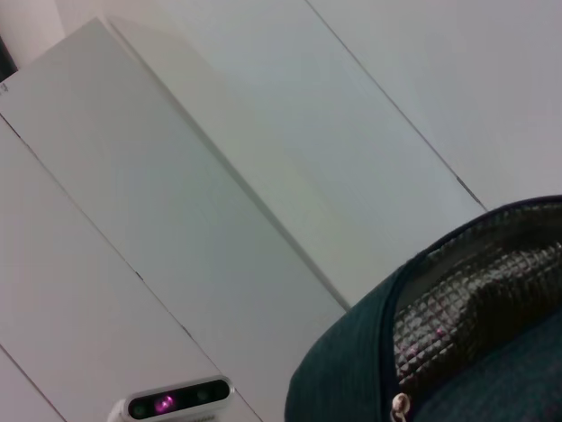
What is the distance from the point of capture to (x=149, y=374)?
1283 mm

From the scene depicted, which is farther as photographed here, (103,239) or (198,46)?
(103,239)

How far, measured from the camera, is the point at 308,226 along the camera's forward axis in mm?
1192

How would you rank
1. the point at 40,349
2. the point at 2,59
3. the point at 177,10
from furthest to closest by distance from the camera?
the point at 2,59, the point at 40,349, the point at 177,10

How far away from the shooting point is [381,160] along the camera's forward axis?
76.4 centimetres

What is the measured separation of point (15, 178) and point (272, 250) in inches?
24.17

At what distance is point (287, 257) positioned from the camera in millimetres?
1354

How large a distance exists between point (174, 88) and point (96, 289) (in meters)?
0.50

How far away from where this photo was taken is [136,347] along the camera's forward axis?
1.28 m

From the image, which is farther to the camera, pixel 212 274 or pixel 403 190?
pixel 212 274

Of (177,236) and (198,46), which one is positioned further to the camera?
(177,236)

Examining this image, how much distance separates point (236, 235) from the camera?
1.34 meters

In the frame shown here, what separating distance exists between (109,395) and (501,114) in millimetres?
1076

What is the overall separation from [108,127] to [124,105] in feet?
0.22

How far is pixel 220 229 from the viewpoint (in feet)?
4.39

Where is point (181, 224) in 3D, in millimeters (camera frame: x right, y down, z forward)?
(-241, 32, 1323)

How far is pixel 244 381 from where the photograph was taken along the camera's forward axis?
1324 millimetres

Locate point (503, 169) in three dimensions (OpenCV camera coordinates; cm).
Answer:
(24.2, -4.5, 59.5)

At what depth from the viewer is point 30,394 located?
1227mm

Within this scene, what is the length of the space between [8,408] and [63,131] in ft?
2.08

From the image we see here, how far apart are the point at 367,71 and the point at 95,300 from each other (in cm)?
89.5

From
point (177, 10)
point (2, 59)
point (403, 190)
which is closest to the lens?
point (403, 190)

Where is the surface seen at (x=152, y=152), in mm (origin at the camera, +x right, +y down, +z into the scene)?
(-310, -140, 1325)
